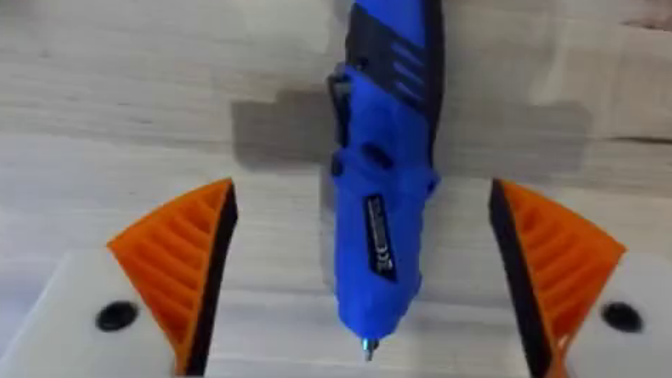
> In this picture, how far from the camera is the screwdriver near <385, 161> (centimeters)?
24.3cm.
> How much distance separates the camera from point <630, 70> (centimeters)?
26.3cm.
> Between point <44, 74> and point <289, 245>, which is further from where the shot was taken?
Point <289, 245>.
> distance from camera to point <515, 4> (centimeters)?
25.0cm.
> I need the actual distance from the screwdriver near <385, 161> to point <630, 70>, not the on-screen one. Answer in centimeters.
14.0cm.
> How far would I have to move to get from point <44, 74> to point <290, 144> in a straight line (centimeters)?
12.7cm.
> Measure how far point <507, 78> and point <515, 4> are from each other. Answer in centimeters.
3.7cm.
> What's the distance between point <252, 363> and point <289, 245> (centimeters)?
9.5cm.
